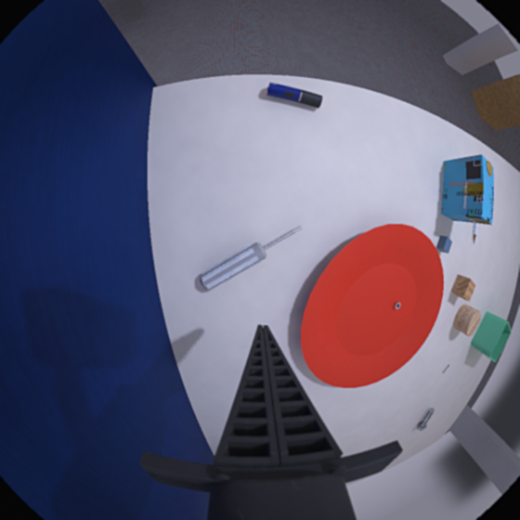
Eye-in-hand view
1. What is the depth gap between the gripper fingertips and the box at (468, 190), along the approach direction only, in mm?
61mm from the fingertips.
2. relative position of the cylinder wrt fingertips in gripper coords
Report lengths in mm.
417mm to the right, 95mm down and 83mm forward to get there.
3. sideways and vertical correction to aim the gripper at the screwdriver, in mm?
Shift 22mm to the left and 29mm up.
4. Which is closest to the pincers, the block at (444, 244) or the battery?
the battery
